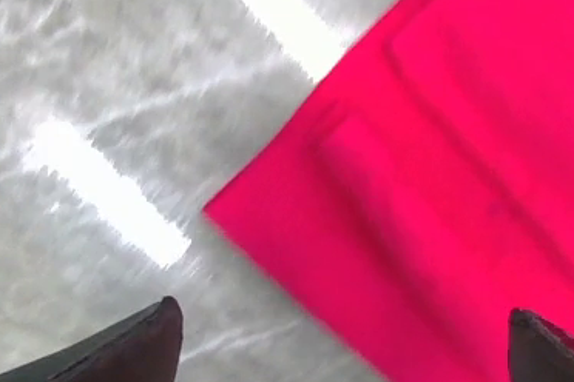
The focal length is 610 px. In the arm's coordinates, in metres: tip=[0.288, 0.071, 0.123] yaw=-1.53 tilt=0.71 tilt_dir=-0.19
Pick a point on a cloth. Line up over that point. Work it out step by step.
Cloth: pixel (565, 136)
Spot straight below the gripper: (304, 241)
Gap right in the picture ≈ 0.113 m
Gap up in the picture ≈ 0.045 m
Picture right, in the arm's axes = (cos(yaw), sin(yaw)) = (cos(-1.53), sin(-1.53)) = (0.041, -0.999)
Picture up, in the arm's axes = (-sin(yaw), cos(yaw)) = (0.999, 0.041)
Move = gap right * picture right + gap up * picture up = 0.113 * (0.041, -0.999) + 0.045 * (0.999, 0.041) = (0.050, -0.111) m
Goal = tip + move = (0.288, 0.071) + (0.050, -0.111) = (0.338, -0.040) m
Distance to move = sqrt(0.050^2 + (-0.111)^2) = 0.122 m
Already lined up (within 0.02 m)? 0.122 >= 0.02, so no
